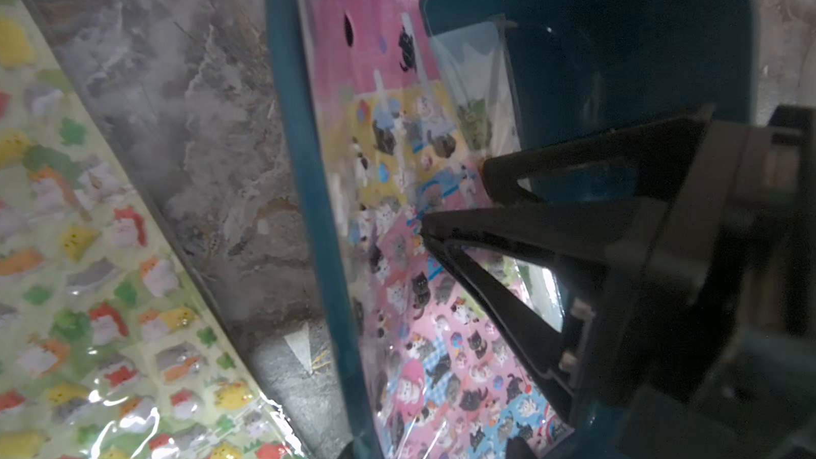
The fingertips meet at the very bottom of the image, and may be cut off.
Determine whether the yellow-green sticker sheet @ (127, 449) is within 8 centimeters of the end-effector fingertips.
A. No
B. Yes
A
